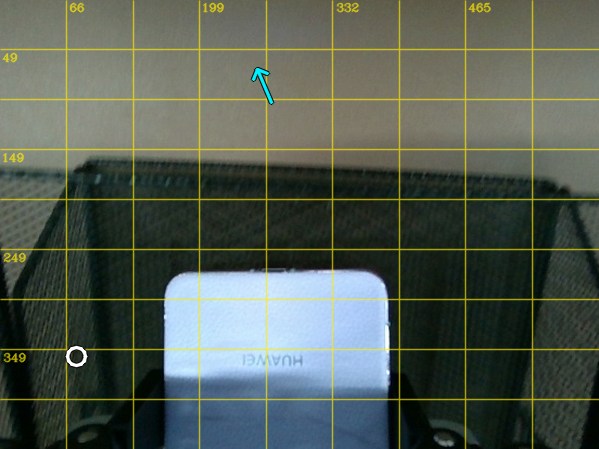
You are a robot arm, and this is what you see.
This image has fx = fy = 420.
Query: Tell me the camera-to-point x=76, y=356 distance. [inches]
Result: Approximately 8.3 inches.
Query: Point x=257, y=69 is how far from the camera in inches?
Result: Approximately 8.1 inches.
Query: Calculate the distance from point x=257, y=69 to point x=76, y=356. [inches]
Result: Approximately 6.7 inches.
